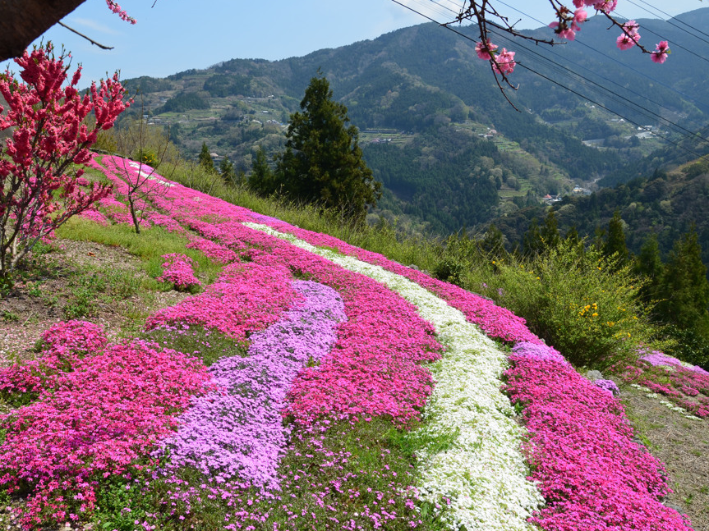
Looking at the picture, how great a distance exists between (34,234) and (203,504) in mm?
7843

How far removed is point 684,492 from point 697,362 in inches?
535

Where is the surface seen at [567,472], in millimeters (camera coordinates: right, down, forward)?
(2718, 2654, 5603)

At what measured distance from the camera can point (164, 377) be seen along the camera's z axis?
17.9 feet

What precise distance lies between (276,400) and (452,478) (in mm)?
2525

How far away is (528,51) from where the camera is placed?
4.98 metres

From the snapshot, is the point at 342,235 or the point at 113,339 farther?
the point at 342,235

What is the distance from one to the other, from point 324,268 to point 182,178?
57.9ft

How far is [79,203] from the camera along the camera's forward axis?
8.28m

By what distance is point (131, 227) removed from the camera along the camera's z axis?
12754 millimetres

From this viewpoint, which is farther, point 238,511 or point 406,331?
point 406,331

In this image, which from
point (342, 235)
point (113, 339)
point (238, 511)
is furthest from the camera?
point (342, 235)

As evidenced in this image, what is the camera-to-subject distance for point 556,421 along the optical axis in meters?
6.69

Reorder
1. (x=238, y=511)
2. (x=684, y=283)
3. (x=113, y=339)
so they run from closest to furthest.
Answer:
(x=238, y=511) < (x=113, y=339) < (x=684, y=283)

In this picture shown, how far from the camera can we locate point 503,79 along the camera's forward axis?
9.88 ft

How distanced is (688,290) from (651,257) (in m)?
5.80

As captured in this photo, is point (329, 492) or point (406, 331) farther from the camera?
point (406, 331)

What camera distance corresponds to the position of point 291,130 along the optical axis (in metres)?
31.3

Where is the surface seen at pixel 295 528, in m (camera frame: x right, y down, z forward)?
(-0.57, 2.49, 4.02)

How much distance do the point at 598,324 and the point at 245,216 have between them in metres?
13.2

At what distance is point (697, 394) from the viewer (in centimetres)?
1071

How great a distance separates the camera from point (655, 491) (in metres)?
5.96

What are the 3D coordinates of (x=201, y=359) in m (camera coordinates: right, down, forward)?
(-2.27, 1.40, 6.19)
